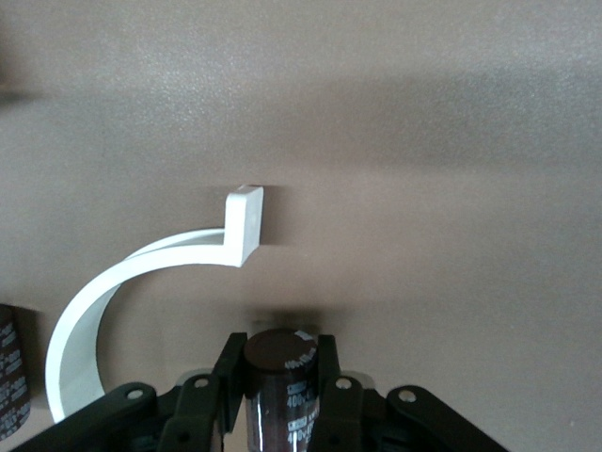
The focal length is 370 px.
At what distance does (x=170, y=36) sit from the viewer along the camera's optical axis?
0.429 ft

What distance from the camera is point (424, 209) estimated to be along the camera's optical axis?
14.3 centimetres

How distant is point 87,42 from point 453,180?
0.481 ft

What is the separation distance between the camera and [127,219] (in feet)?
0.511

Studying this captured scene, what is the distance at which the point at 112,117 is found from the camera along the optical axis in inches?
5.60

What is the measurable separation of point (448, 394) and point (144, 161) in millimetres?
170

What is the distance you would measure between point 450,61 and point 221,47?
0.265 ft

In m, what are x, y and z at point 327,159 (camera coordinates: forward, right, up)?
(0.140, 0.009, 0.027)

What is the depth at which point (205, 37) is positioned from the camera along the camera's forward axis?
0.130 metres

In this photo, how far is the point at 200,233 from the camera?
0.151 m

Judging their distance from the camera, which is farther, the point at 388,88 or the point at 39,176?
the point at 39,176

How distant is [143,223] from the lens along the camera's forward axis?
156 mm

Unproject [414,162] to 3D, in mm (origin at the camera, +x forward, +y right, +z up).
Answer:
(137, 42, 25)

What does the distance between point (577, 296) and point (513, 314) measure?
1.00 inches

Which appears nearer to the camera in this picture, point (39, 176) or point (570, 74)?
point (570, 74)

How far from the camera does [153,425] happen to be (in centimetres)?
10.7

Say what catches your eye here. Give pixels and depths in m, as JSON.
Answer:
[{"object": "dark brown capacitor", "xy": [277, 380], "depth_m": 0.128}]
